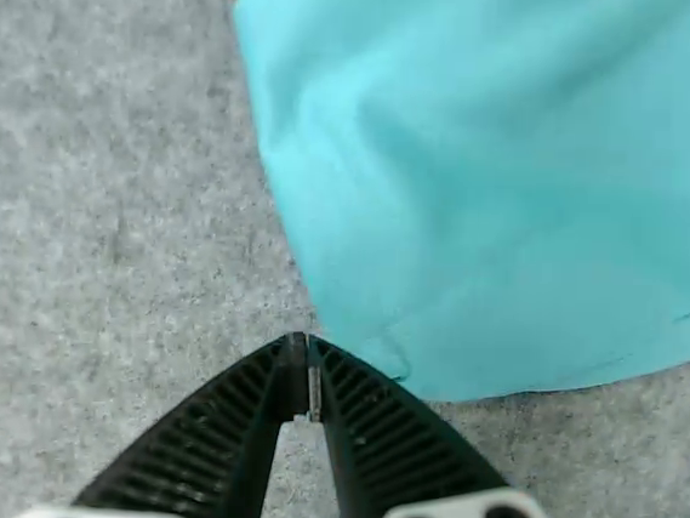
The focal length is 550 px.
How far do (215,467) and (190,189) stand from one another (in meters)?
0.095

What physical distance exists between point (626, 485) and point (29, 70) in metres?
0.232

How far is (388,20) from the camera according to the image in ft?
0.502

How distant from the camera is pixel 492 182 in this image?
155 mm

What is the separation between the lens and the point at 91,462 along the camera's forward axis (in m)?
0.169

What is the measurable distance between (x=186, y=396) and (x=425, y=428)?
0.321ft

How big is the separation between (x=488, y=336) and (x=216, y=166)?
0.093 meters

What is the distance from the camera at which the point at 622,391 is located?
0.624 ft

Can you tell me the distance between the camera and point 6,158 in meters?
0.153

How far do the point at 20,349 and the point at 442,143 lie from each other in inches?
5.36

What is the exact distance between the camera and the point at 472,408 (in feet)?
0.602

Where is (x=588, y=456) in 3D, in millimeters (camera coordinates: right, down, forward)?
(83, 68, 192)

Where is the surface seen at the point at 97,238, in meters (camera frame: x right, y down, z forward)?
(-0.072, -0.006, 0.160)

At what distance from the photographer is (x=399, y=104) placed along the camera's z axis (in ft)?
0.497

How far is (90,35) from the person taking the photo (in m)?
0.153

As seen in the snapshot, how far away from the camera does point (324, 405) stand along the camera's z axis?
0.110 metres

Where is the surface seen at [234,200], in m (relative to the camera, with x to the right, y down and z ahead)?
(-0.033, -0.017, 0.163)
